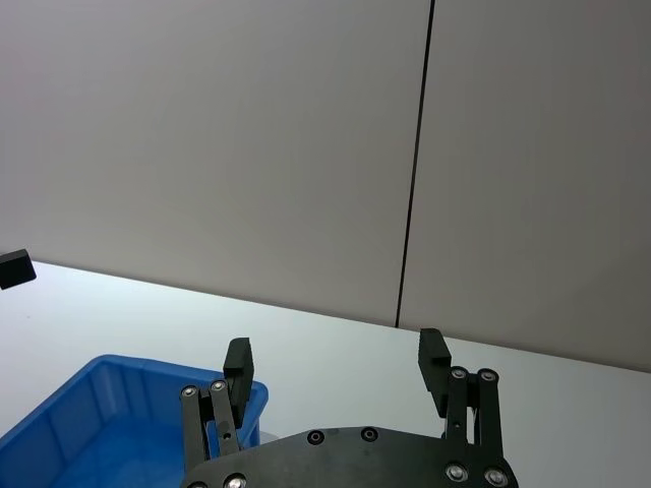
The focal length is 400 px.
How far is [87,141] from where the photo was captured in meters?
0.609

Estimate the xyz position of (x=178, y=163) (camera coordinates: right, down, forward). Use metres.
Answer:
(-0.212, -0.119, 0.583)

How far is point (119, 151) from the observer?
0.602 meters

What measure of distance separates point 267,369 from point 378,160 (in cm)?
29.4

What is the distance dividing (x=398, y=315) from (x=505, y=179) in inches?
9.31

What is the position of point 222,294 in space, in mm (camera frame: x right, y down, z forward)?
(-164, 80, 647)

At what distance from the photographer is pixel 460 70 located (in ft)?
1.442

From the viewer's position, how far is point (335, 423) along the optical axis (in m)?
0.414

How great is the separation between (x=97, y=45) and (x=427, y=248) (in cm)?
53.0

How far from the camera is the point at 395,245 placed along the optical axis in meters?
0.539

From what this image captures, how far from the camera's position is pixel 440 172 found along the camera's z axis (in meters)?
0.487

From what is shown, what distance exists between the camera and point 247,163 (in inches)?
21.80

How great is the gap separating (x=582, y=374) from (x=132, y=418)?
523 mm

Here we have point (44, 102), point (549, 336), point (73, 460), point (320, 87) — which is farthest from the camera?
point (44, 102)

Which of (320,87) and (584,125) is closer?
(584,125)

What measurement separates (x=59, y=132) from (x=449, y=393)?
2.279 ft

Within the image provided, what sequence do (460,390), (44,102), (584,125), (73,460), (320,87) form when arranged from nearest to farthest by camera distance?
(460,390), (73,460), (584,125), (320,87), (44,102)

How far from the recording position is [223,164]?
56.5 cm

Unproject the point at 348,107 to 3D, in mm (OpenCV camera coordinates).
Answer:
(30, -168, 489)

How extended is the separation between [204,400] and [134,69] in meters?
0.545

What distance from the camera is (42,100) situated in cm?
60.3

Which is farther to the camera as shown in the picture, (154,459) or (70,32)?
(70,32)
